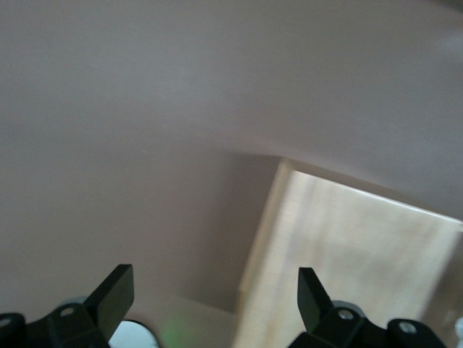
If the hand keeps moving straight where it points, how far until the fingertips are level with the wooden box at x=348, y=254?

262 millimeters

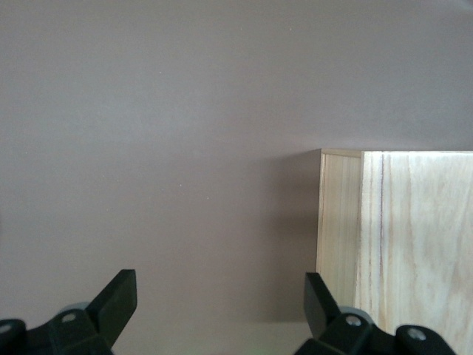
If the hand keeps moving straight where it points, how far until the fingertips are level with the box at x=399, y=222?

267 millimeters

